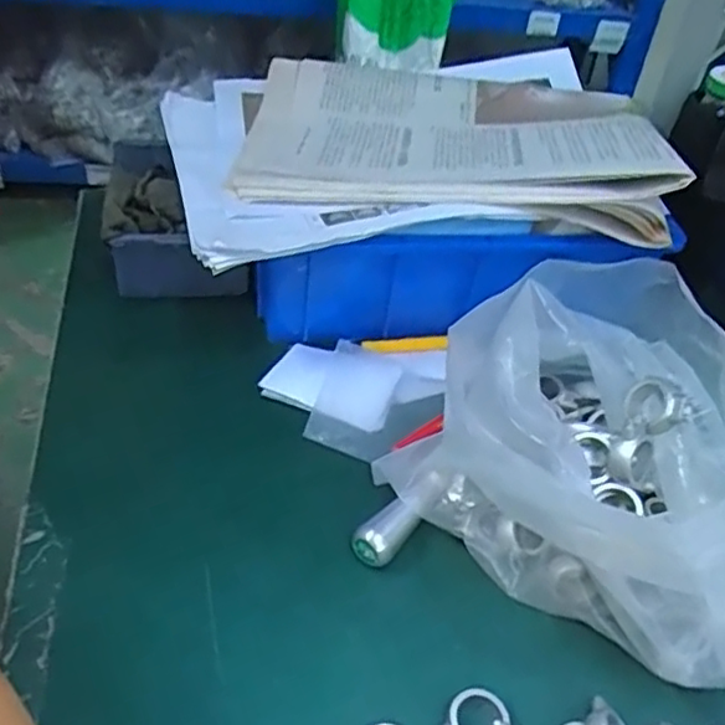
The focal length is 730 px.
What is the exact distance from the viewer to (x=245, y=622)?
0.346 m

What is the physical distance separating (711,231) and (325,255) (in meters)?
0.324

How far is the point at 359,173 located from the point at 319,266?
0.073m

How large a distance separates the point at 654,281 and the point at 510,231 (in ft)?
0.350

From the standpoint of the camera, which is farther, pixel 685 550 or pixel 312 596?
pixel 312 596

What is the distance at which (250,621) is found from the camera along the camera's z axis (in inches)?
13.65

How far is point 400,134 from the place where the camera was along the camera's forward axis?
0.503 m

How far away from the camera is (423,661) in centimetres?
33.3

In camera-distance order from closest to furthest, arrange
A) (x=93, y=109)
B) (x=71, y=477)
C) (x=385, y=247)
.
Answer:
(x=71, y=477) → (x=385, y=247) → (x=93, y=109)

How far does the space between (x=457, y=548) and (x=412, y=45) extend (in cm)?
132.6

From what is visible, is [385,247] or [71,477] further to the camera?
[385,247]

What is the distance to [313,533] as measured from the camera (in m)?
0.378

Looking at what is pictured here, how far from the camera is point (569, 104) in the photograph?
550 millimetres

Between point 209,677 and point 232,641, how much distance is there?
0.063ft

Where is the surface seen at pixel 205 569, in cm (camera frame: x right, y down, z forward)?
(-7.8, 10.2, 36.4)

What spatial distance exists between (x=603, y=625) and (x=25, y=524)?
0.287 meters

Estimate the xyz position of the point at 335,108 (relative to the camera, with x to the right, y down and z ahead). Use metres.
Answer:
(-0.019, -0.182, 0.525)

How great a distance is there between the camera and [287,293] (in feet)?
1.470

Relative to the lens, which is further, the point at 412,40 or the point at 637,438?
the point at 412,40

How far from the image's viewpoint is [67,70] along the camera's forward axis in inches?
85.62

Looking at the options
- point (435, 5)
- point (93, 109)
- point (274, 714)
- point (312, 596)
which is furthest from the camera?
point (93, 109)

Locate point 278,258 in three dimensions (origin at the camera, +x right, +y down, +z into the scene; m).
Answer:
(-0.048, -0.059, 0.418)

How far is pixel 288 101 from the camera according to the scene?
51.4 centimetres
